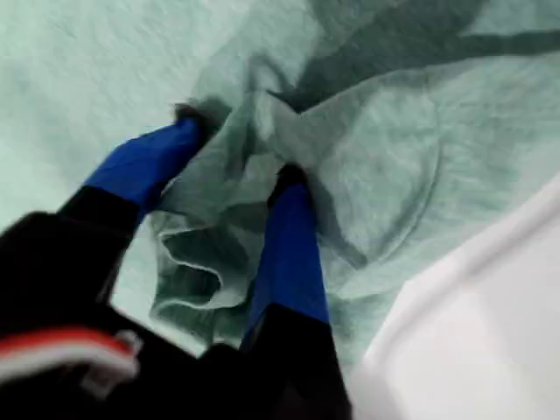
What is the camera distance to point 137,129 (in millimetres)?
208

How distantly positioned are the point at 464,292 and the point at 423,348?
1.37 inches

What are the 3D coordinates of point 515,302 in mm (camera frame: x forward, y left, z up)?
(175, -97, -37)

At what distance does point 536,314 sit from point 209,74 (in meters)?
0.167

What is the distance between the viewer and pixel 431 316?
191mm

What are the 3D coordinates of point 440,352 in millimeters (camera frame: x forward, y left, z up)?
(195, -74, -64)

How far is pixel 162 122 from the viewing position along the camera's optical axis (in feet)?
0.658

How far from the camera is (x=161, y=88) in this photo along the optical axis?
0.195m

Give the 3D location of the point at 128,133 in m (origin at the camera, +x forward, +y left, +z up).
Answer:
(0.212, 0.073, 0.038)

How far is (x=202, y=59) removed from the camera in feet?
0.600

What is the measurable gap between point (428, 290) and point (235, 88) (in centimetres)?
11.9

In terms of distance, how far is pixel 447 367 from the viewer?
19.7cm

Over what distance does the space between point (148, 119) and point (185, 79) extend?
0.097 feet

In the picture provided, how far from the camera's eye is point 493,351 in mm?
186

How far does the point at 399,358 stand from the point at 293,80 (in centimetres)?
13.6

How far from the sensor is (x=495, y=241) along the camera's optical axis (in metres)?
0.169

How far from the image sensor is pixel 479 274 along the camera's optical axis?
176 mm
